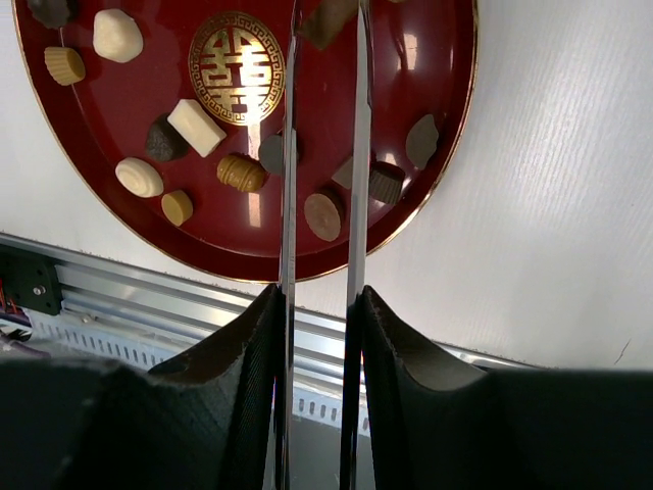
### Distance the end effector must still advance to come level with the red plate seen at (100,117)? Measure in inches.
7.5 inches

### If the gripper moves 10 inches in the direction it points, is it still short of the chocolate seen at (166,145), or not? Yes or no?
no

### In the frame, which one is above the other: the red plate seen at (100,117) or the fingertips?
the red plate seen at (100,117)

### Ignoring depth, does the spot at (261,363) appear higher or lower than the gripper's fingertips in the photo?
lower

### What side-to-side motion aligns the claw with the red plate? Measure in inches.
6.9 inches left

